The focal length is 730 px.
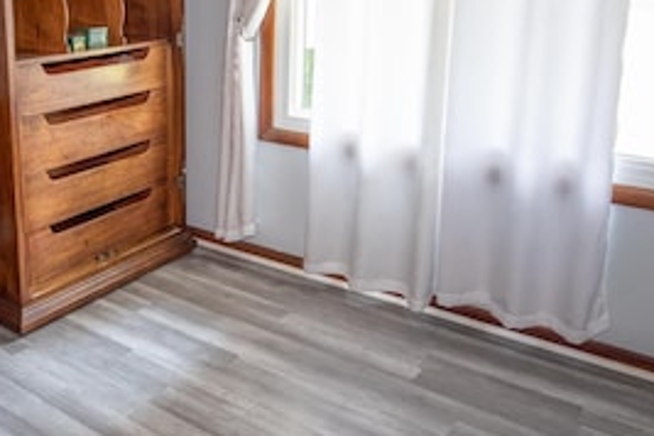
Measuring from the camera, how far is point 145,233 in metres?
3.14

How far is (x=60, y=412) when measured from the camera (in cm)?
219

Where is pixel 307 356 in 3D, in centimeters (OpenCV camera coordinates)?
(-9, 46, 265)

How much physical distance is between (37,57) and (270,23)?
100cm

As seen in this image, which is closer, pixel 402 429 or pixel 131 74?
pixel 402 429

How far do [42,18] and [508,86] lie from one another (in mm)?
1670

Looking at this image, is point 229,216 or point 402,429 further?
point 229,216

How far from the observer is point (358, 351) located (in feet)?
8.89

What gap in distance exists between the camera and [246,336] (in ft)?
8.95

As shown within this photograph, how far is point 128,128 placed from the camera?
2.88 meters

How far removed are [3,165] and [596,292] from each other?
1.99 m

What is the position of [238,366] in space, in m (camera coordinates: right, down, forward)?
(-0.31, 0.49, 2.55)

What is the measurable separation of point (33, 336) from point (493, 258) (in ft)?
5.38

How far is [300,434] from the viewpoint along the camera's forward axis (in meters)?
2.25

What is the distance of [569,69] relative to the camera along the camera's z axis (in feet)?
8.04

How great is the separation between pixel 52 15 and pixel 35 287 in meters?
1.02

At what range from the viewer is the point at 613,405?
2.57 m

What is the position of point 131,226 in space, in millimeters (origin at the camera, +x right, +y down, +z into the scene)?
(-829, 40, 3033)

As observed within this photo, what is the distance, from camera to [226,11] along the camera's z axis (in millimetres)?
3046

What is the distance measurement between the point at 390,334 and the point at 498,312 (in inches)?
14.7
